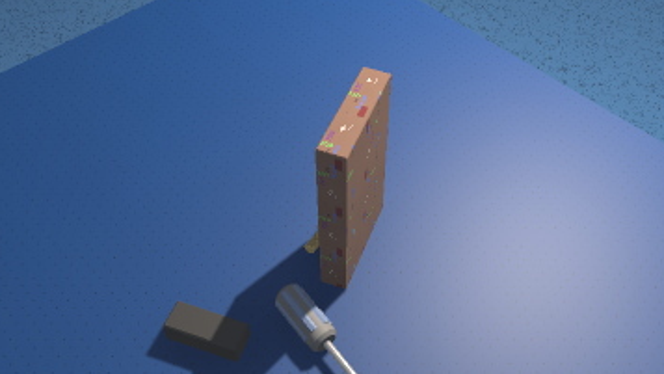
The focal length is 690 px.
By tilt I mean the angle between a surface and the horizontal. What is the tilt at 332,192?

90 deg

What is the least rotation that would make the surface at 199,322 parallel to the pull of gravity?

90 deg

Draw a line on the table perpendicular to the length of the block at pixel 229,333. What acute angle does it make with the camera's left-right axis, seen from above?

68 deg

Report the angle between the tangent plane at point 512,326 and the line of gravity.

90 deg

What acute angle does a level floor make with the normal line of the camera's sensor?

51 deg

